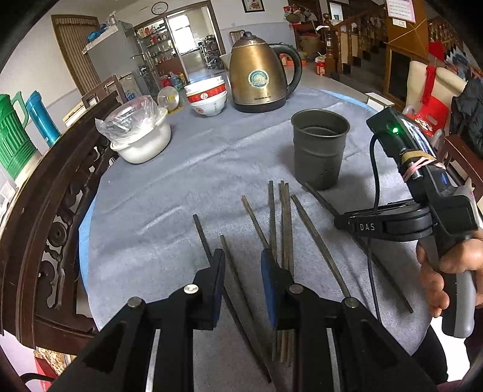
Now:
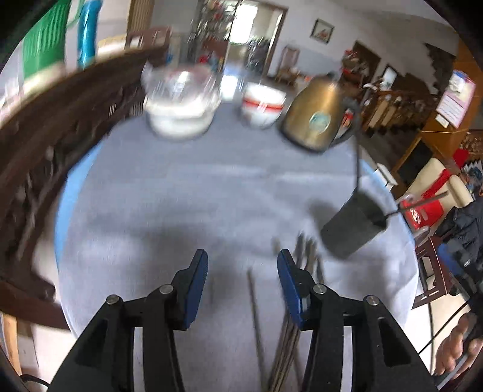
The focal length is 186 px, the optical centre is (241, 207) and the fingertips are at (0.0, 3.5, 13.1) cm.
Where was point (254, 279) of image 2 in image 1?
[229, 241]
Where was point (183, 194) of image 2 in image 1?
[162, 197]
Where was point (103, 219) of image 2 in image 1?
[109, 244]
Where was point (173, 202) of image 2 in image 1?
[155, 207]
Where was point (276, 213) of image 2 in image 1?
[242, 174]
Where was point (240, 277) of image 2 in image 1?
[217, 243]
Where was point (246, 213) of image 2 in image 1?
[216, 186]
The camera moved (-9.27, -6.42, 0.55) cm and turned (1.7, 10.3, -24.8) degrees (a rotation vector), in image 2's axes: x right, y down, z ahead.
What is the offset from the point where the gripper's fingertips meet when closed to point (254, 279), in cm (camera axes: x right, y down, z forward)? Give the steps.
Match in image 1: (229, 241)
Lens distortion: small
Corrected for the turn = (229, 241) rotated by (-1.7, -10.3, 24.8) degrees = (180, 232)
Parallax in x = 180 − 254 = -74 px
Pixels from centre = 180 − 241 = -61 px
Depth = (focal length × move right − pixels from centre × move ahead) / parallax = (186 × (-9.27) − (-61) × 0.55) / (-74) = (-1724.22 − (-33.55)) / (-74) = -1690.67 / (-74) = 22.8 cm
Right of the camera ≈ 1.7 cm
Down from the camera ≈ 9.5 cm
Offset = (right, down, depth) − fingertips = (1.7, 9.5, 22.8) − (0.0, 3.5, 13.1) = (1.7, 6.0, 9.7) cm
Between the fingers? no
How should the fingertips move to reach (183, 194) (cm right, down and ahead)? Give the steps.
Match in image 1: (162, 197)
Lens distortion: too large to triangulate
Depth ≈ 29.7 cm
Right of the camera ≈ -9.6 cm
Down from the camera ≈ -2.1 cm
Offset = (right, down, depth) − fingertips = (-9.6, -2.1, 29.7) − (0.0, 3.5, 13.1) = (-9.6, -5.6, 16.6) cm
Between the fingers? no
